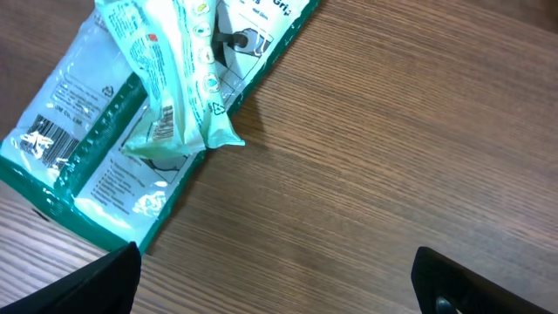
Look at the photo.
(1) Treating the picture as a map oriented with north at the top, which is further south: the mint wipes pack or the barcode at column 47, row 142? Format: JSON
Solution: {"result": "the barcode"}
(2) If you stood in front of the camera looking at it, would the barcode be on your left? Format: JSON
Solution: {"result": "no"}
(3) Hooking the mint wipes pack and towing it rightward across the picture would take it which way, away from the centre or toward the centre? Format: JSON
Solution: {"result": "toward the centre"}
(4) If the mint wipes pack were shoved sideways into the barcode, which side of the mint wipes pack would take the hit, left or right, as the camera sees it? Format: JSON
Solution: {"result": "left"}
